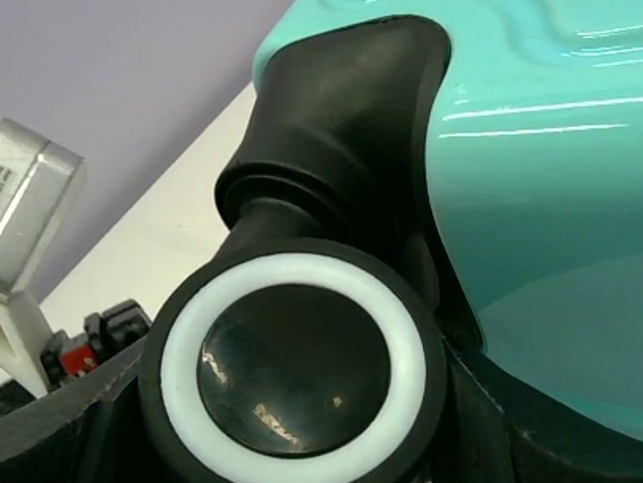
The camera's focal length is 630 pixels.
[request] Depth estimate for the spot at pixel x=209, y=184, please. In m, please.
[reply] Approx. 0.633m.
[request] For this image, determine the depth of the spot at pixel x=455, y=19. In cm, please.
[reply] Approx. 15.4cm.
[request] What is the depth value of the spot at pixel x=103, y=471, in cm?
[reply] Approx. 8.9cm.
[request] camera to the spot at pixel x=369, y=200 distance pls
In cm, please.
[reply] Approx. 15.1cm.
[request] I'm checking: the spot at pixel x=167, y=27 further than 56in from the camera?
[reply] No.
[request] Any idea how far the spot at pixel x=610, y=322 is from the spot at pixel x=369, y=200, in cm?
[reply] Approx. 6.3cm.
